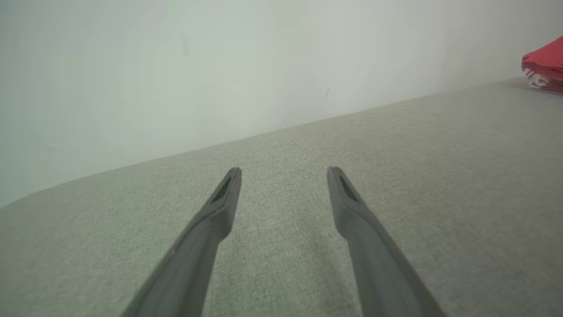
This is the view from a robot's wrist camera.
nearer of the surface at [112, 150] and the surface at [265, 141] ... The surface at [265, 141].
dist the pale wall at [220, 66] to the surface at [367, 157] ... 347 millimeters.
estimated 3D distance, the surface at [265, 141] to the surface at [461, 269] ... 221 millimeters.
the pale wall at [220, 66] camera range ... 417 millimeters.
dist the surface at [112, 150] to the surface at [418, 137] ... 543 millimeters.
